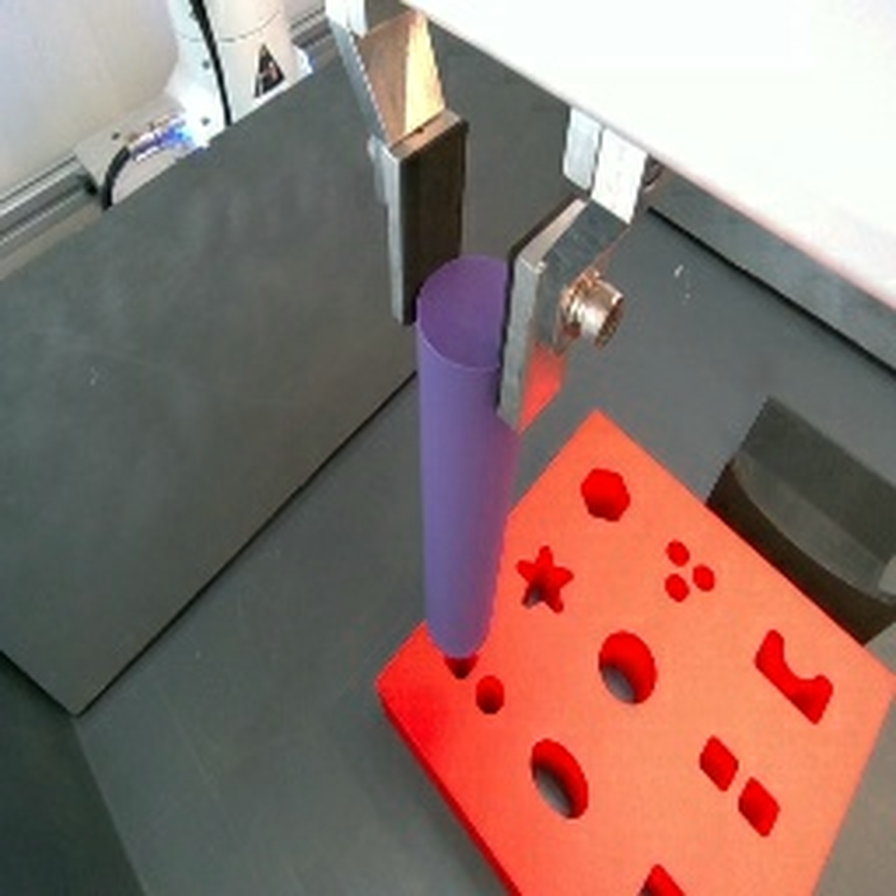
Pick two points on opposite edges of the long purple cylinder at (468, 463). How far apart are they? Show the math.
Real size ~ 3.1 cm
Opposite edges: (420, 465), (514, 462)
Apparent size = sqrt((514 - 420)**2 + (465 - 462)**2) = 94 px
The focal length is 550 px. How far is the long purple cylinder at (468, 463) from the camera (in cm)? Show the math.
Depth = focal length * real size / apparent size = 550 * 3.1 / 94 = 18.1 cm
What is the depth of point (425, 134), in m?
0.140
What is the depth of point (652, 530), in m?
0.381
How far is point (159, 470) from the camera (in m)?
0.401
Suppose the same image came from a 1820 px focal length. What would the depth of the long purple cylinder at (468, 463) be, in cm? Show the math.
Depth = focal length * real size / apparent size = 1820 * 3.1 / 94 = 60.0 cm
